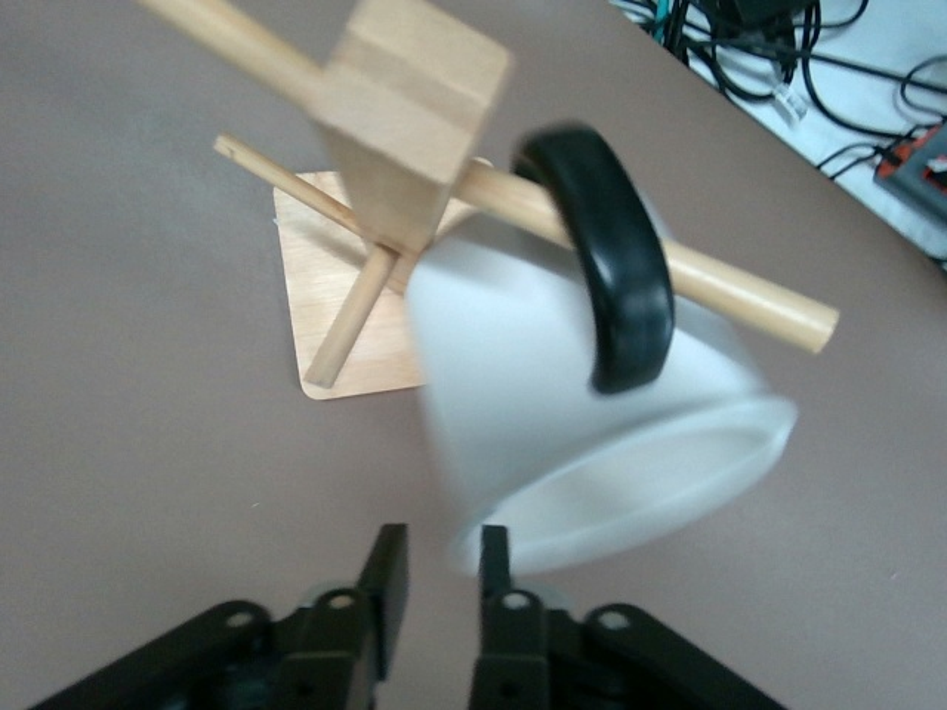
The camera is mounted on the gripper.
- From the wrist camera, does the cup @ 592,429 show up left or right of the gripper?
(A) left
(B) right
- (B) right
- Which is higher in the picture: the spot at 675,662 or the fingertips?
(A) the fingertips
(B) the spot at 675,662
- (A) the fingertips
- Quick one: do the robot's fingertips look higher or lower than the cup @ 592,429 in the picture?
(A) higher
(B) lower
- (B) lower
